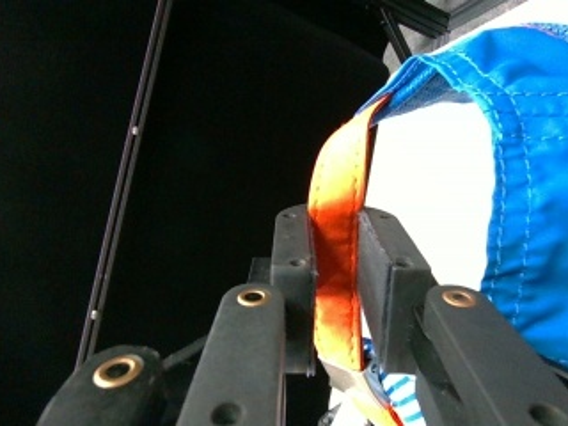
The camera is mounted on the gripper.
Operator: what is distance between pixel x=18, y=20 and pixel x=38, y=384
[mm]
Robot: About 975 mm.
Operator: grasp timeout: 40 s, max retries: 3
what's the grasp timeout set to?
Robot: The grasp timeout is 40 s.
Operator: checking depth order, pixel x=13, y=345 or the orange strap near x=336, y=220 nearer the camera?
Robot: The orange strap near x=336, y=220.
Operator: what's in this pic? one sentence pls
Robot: A dark gripper is pinching an orange strap attached to stitched blue fabric, with a white surface to the right and a black backdrop to the left.
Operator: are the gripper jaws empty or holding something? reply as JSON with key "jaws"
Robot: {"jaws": "holding something"}
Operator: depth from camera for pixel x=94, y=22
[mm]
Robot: About 1110 mm.
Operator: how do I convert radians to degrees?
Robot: Multiply by 180/π
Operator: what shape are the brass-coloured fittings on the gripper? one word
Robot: Round
